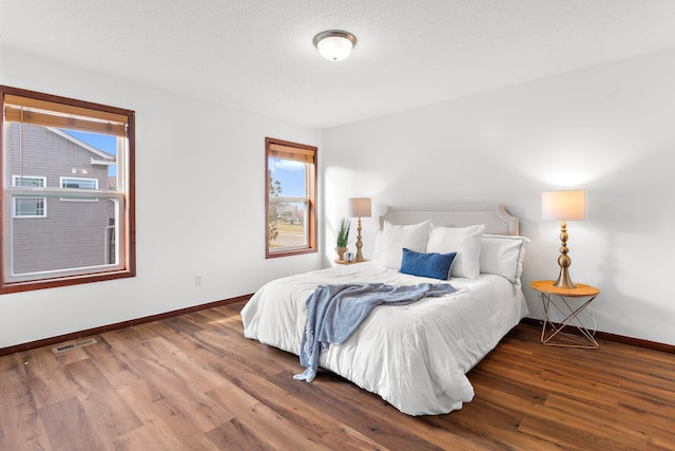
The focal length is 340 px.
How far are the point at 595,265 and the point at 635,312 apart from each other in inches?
19.0

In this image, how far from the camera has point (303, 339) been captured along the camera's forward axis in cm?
258

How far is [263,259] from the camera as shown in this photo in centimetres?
485

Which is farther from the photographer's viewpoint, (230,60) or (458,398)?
(230,60)

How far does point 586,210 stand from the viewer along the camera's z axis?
10.7 feet

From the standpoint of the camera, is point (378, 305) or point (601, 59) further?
point (601, 59)

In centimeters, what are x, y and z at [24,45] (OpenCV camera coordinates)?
(-253, -145, 279)

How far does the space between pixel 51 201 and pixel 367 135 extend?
373 cm

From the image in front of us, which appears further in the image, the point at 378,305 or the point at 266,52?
the point at 266,52

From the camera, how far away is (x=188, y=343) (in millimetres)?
3102

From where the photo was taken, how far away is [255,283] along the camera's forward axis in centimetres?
477

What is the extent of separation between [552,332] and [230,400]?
9.89ft

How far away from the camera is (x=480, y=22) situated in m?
2.45

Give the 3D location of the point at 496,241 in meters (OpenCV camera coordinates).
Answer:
(1.60, 0.16, 3.46)

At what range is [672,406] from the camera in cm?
210

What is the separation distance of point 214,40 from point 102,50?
0.99 metres

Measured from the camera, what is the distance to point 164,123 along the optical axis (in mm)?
3783

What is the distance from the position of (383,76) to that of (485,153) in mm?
1460

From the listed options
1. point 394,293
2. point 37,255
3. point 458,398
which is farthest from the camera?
point 37,255

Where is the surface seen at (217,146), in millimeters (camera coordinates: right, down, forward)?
(-1488, -984, 4281)

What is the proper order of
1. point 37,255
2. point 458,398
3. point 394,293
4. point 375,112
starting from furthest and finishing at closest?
point 375,112, point 37,255, point 394,293, point 458,398

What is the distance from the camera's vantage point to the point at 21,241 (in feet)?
9.95

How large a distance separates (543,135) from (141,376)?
164 inches
